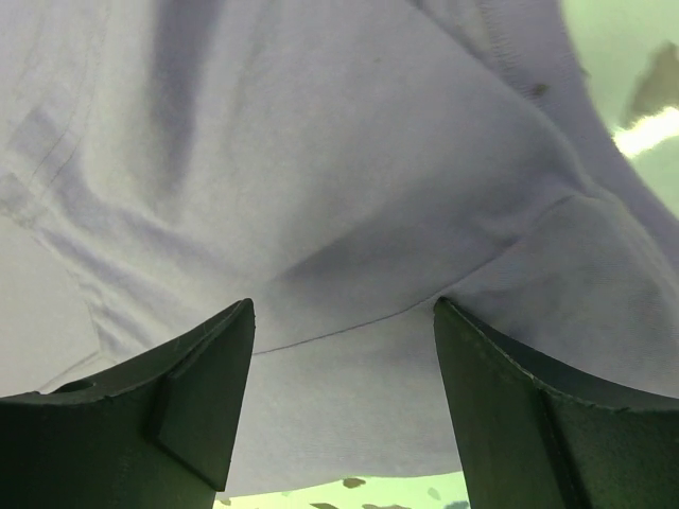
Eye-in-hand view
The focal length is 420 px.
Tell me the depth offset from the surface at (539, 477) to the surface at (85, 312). ~14.9 cm
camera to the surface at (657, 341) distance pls ~13.1 cm
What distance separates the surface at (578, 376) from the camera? ~8.1 cm
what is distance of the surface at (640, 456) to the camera ~5.0 cm
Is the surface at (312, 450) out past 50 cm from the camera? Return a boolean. false
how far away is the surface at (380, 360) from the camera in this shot ~17.2 cm
